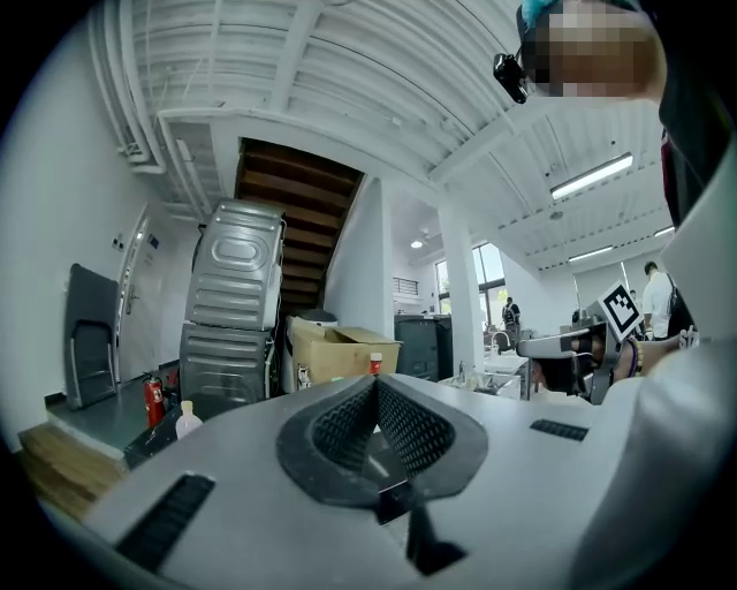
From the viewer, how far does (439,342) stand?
67.77 inches

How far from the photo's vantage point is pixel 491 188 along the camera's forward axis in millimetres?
1837

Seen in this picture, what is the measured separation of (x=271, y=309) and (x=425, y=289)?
5530mm

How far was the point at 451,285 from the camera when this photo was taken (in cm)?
175.7

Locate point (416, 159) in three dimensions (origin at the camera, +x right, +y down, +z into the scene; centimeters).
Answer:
(49.6, -142.7, 156.5)

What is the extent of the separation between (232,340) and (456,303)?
1.895 meters

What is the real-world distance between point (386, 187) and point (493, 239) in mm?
2297

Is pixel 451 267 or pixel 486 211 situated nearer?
pixel 451 267

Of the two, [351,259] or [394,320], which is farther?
[351,259]

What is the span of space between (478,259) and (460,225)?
227.25 inches

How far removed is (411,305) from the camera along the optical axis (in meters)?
5.485

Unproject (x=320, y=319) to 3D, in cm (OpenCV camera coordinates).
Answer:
(-50.0, 27.8, 171.3)

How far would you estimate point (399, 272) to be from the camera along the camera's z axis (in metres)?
5.532

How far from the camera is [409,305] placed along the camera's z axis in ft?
17.879

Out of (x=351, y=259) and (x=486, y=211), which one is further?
(x=486, y=211)

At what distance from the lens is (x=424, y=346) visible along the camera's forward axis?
5.071 feet

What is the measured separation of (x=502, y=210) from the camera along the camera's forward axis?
7.241 feet

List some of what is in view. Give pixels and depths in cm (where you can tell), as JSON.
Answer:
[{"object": "red bottle", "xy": [377, 364], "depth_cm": 83.7}, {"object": "pale bottle", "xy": [188, 418]}]
